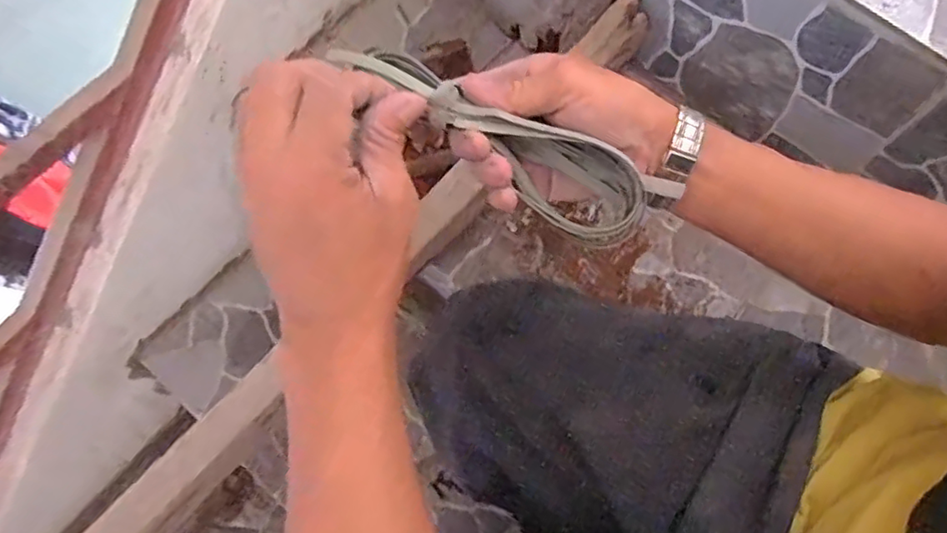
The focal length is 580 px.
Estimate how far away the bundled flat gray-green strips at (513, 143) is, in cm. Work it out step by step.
Opposite edges: (327, 50), (642, 218)
True size ~ 20.4 cm
Apparent size = sqrt((642 - 327)**2 + (218 - 50)**2) = 357 px
Depth = focal length * true size / apparent size = 580 * 20.4 / 357 = 33.1 cm
